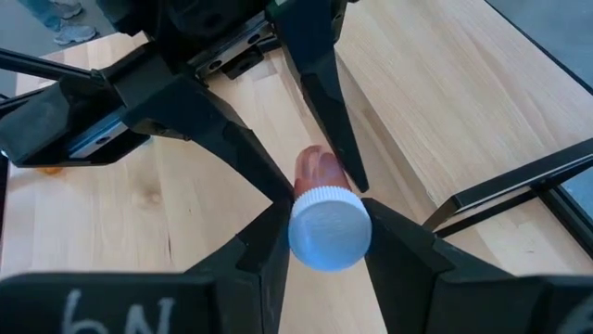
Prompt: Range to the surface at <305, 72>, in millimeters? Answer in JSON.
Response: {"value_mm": 127}

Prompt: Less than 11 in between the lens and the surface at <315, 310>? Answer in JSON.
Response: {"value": false}

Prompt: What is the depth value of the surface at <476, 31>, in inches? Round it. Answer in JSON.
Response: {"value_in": 13}

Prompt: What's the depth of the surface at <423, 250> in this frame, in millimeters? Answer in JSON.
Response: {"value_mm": 70}

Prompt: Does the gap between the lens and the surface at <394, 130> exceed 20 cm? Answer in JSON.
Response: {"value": true}

